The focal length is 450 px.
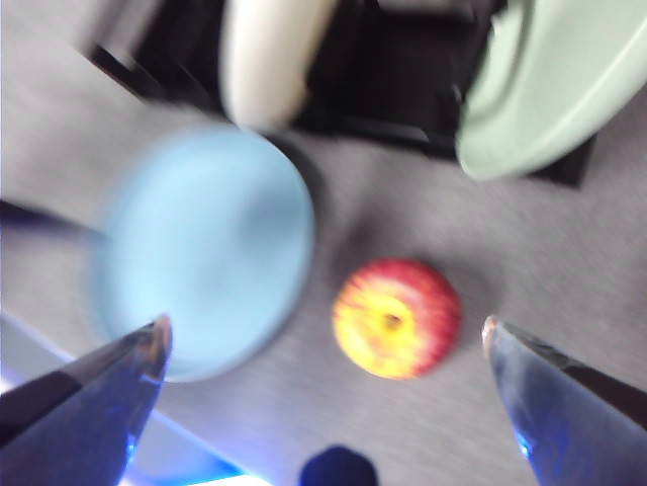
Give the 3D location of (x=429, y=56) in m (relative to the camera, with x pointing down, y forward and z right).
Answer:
(-0.141, 0.349, 0.074)

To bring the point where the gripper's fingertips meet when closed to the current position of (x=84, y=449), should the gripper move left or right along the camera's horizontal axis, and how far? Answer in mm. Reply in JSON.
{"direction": "left", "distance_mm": 28}

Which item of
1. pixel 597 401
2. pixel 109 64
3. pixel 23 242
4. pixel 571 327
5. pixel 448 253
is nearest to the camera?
pixel 597 401

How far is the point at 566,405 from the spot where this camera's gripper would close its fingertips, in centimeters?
7.0

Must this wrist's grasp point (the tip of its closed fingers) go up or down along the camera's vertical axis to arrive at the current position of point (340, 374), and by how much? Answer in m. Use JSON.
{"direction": "down", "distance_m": 0.064}

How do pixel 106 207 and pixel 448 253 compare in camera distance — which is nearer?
pixel 448 253

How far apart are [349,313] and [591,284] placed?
14.7 centimetres

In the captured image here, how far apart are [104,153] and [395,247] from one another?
0.305 m

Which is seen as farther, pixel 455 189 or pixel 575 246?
pixel 455 189

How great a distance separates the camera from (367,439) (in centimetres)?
29.1

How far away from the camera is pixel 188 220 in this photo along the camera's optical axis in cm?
38.4

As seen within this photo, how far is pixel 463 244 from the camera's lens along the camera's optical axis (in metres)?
0.304

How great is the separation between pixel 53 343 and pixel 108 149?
0.608 ft

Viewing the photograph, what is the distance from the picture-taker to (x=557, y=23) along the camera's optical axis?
284 millimetres

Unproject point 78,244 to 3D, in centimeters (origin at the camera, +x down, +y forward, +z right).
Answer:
(0.3, 42.0, -23.2)

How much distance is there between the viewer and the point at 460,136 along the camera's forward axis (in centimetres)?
29.7

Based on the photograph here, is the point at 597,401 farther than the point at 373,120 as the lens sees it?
No

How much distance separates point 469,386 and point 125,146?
1.404 ft

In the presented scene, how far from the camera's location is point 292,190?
35.0cm

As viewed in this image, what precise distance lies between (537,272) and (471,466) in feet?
0.722

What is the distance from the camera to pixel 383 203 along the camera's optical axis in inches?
13.06

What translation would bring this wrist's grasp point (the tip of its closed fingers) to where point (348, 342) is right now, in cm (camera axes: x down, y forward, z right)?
(3.0, 11.7, 0.9)

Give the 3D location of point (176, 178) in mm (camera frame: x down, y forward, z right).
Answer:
(-55, 397, -135)

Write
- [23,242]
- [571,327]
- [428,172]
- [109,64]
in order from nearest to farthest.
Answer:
1. [571,327]
2. [428,172]
3. [109,64]
4. [23,242]

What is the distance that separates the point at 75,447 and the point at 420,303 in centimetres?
20.3

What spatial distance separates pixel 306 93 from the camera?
328mm

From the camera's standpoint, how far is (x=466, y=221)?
1.010 ft
